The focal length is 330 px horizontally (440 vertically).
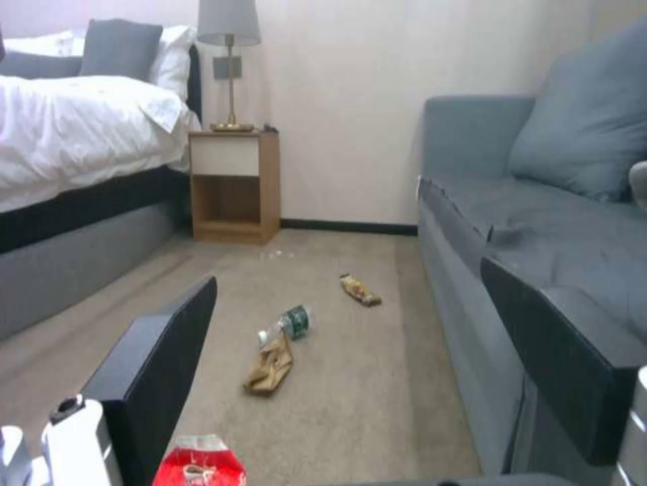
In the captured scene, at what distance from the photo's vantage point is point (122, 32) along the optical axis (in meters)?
1.66

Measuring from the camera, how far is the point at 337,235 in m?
1.91

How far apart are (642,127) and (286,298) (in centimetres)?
114.9

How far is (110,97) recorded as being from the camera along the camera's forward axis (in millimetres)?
1290

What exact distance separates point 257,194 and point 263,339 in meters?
1.19

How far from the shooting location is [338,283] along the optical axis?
4.366ft

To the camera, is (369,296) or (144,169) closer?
(369,296)

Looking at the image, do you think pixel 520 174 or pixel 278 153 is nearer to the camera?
pixel 520 174

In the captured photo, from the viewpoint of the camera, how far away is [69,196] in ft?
3.65

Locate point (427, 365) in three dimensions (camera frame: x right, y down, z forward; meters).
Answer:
(0.271, 0.247, 0.859)

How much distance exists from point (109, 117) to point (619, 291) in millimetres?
1487

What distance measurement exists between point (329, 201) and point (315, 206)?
9.0cm

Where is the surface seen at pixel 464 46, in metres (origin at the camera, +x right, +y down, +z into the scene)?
(0.735, -0.751, 1.710)

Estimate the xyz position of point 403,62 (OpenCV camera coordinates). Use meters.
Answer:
(0.431, -0.711, 1.776)

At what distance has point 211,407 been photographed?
0.72 m

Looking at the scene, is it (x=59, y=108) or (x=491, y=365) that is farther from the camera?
(x=59, y=108)

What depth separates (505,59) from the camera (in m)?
1.69

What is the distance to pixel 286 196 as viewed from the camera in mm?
2021

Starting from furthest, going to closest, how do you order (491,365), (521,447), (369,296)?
(369,296) > (491,365) > (521,447)

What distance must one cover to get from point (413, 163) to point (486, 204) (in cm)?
107.5

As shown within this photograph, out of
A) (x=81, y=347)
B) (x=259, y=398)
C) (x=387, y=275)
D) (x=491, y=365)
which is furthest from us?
(x=387, y=275)

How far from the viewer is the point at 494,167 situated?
1.60 metres

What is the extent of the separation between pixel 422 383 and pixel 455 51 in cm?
143.0
